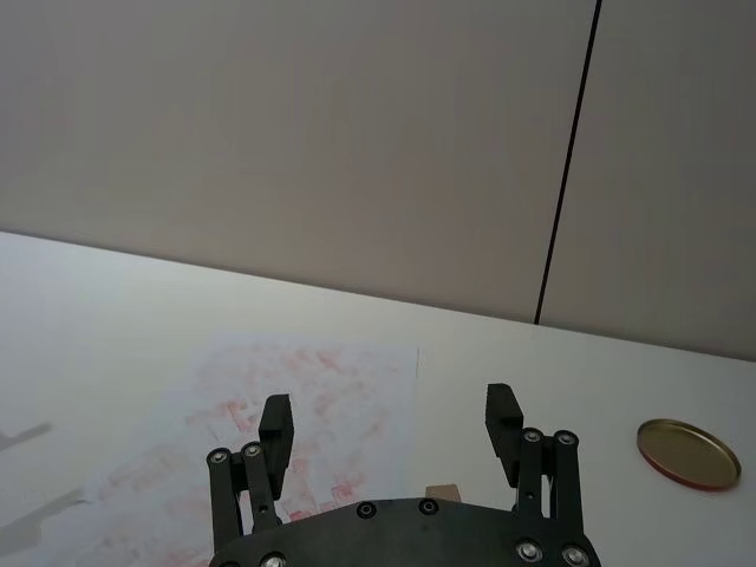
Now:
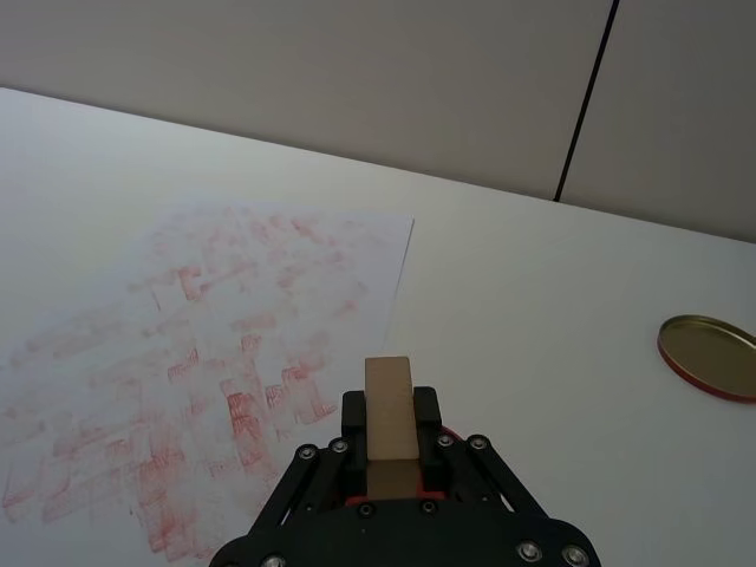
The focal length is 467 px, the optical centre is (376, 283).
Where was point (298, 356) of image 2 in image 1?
[342, 475]
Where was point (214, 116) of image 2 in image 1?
[237, 262]
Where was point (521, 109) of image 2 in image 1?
[499, 252]
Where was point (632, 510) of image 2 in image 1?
out of view
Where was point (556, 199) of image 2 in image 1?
[536, 322]
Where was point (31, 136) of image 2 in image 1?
[76, 286]
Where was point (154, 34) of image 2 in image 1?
[189, 199]
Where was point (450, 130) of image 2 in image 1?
[442, 270]
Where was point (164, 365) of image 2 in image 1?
hidden
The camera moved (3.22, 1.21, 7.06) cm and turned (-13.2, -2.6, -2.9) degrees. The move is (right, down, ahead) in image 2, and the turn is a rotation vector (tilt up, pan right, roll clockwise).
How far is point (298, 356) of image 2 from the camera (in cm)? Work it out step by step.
Same point in image 1: (342, 475)
Lens distortion: small
Without the rotation = (342, 475) rotated by (13.2, 2.6, 2.9) degrees = (358, 357)
Disparity in x = 358 − 298 = 60 px
Pixels from centre = 358 − 376 = -18 px
Depth = (focal length × move right − pixels from centre × move ahead) ÷ disparity = (467 × 3.22 − (-18) × 7.06) ÷ 60 = (1503.74 − (-127.08)) ÷ 60 = 1630.82 ÷ 60 = 27.2 cm
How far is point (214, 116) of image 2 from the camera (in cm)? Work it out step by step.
Same point in image 1: (237, 262)
Lens distortion: small
Without the rotation = (237, 262) rotated by (13.2, 2.6, 2.9) degrees = (259, 145)
Disparity in x = 259 − 214 = 45 px
Pixels from centre = 259 − 376 = -117 px
Depth = (focal length × move right − pixels from centre × move ahead) ÷ disparity = (467 × 3.22 − (-117) × 7.06) ÷ 45 = (1503.74 − (-826.02)) ÷ 45 = 2329.76 ÷ 45 = 51.8 cm
